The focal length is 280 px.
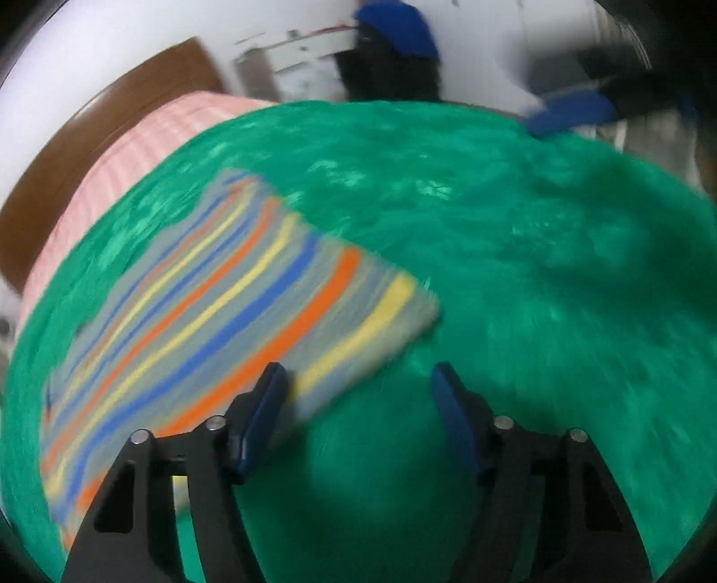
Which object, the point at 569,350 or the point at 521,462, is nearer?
the point at 521,462

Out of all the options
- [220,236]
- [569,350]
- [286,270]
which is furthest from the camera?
[220,236]

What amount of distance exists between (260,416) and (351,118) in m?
0.35

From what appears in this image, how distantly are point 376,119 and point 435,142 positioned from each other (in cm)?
11.0

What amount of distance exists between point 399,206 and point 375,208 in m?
0.02

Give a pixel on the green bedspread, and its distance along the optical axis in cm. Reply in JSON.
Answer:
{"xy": [516, 278], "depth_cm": 13.4}

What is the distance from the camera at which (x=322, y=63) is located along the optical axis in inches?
43.00

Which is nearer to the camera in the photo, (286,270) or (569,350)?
(569,350)

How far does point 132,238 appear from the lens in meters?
0.33

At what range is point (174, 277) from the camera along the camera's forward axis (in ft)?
0.67

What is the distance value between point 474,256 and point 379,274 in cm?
5.7

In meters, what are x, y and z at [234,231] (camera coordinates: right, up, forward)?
(-0.102, 0.054, 0.215)

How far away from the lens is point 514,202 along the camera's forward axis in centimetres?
16.4

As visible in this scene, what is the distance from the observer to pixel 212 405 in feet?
0.41

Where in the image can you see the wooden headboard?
(89, 134)

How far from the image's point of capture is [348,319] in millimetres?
139

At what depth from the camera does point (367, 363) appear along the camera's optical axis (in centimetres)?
12.3

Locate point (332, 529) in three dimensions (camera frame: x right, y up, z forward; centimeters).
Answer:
(-0.9, -9.6, 8.3)

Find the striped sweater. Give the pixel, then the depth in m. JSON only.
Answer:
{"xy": [233, 314], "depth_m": 0.160}

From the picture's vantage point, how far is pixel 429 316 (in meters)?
0.13
